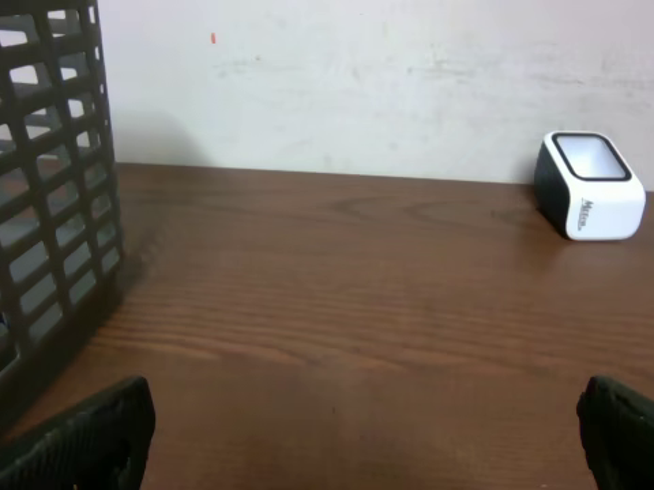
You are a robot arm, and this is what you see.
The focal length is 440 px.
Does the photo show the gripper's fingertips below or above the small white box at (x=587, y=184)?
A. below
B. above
A. below
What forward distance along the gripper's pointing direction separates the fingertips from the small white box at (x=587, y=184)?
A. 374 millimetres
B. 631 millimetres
A. 374 millimetres
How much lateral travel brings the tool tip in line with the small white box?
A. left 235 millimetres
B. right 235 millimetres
B. right 235 millimetres
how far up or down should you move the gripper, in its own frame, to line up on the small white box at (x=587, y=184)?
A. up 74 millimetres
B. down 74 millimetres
B. down 74 millimetres
